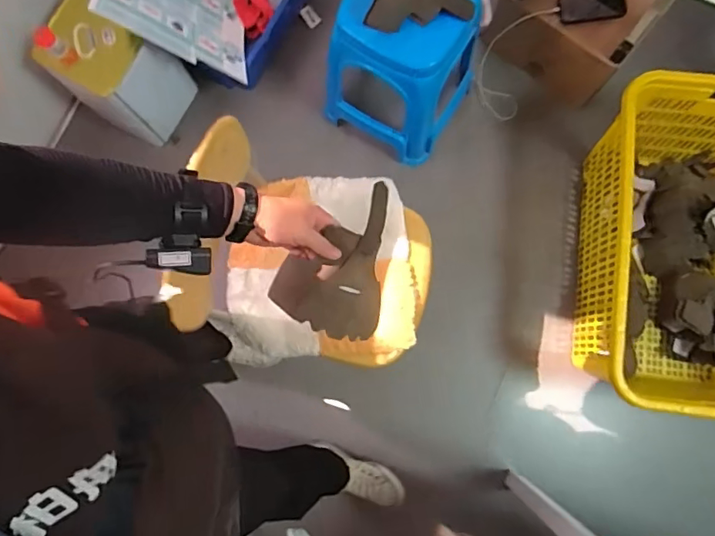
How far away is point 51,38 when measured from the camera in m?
1.405

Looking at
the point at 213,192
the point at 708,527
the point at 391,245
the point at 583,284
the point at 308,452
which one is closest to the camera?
the point at 213,192

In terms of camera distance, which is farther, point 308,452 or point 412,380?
point 412,380

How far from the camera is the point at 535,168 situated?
5.778 feet

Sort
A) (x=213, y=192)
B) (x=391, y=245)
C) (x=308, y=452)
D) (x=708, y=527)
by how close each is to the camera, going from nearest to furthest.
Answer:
(x=213, y=192) → (x=391, y=245) → (x=308, y=452) → (x=708, y=527)

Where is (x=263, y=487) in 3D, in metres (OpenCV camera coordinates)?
(-0.186, 0.432, 1.020)

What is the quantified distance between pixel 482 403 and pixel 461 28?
3.373 feet

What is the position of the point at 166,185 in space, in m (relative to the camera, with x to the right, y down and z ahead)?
(-0.202, -0.087, 0.547)

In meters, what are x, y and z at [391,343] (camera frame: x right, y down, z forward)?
(0.070, 0.159, 1.108)

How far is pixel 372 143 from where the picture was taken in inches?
69.61

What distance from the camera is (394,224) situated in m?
1.137

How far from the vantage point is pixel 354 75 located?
1.670 meters

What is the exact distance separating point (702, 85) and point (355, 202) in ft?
2.965

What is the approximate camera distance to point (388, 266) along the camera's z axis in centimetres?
112.8

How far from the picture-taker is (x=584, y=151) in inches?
66.93

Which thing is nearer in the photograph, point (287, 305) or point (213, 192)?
point (213, 192)

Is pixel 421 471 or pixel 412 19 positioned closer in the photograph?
pixel 412 19

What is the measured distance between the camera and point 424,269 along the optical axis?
3.800 feet

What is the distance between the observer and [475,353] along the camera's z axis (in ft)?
5.269

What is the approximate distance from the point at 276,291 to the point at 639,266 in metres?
1.240

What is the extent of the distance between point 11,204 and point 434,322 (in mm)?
1348

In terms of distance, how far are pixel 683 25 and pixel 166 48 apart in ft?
5.008

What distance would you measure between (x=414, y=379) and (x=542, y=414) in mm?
378
